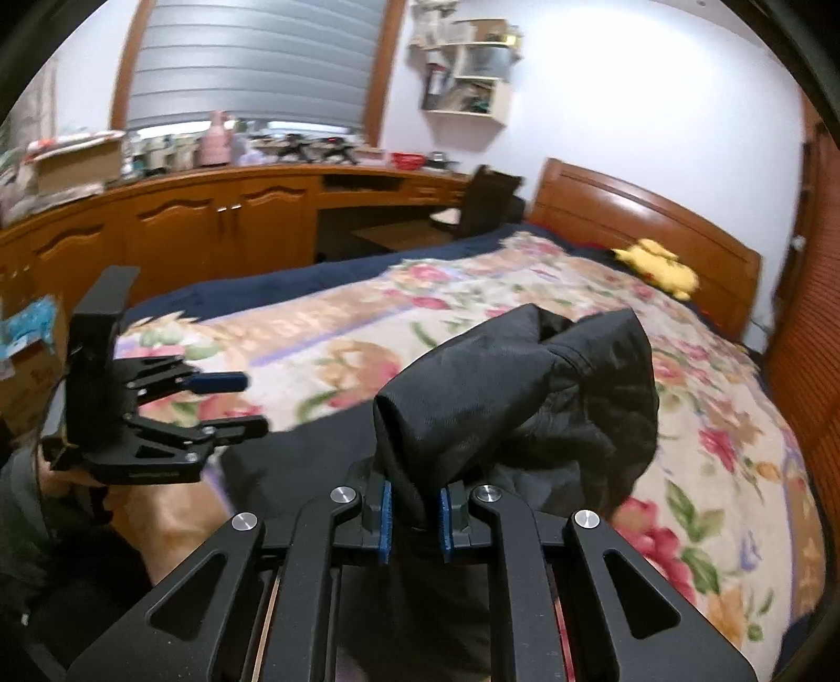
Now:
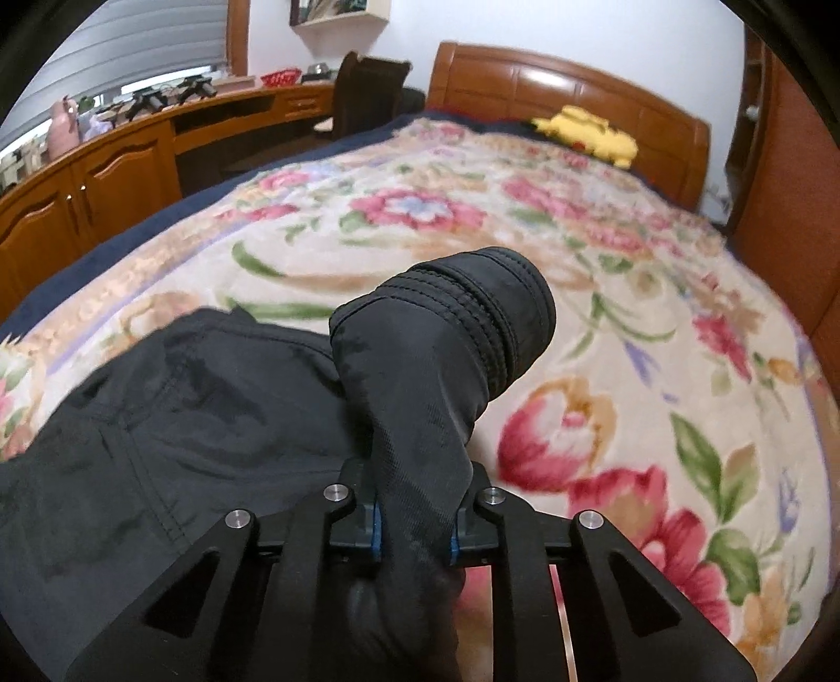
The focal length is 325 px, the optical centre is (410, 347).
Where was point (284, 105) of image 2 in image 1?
[410, 189]
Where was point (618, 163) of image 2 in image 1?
[678, 295]
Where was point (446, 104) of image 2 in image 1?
[545, 220]
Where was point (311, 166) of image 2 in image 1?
[445, 265]
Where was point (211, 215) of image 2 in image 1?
[378, 288]
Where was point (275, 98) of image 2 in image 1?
[404, 181]
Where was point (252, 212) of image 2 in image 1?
[414, 298]
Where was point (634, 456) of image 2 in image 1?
[637, 493]
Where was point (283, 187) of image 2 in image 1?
[430, 281]
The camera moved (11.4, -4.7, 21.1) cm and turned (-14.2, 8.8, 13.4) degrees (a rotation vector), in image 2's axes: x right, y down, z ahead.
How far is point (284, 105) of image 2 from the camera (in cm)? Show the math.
In image 1: (410, 189)
Lens distortion: too large to triangulate
Estimated depth ≈ 106.4 cm
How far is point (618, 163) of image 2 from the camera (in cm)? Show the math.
In image 1: (678, 295)
Lens distortion: too large to triangulate
Estimated depth ≈ 95.2 cm
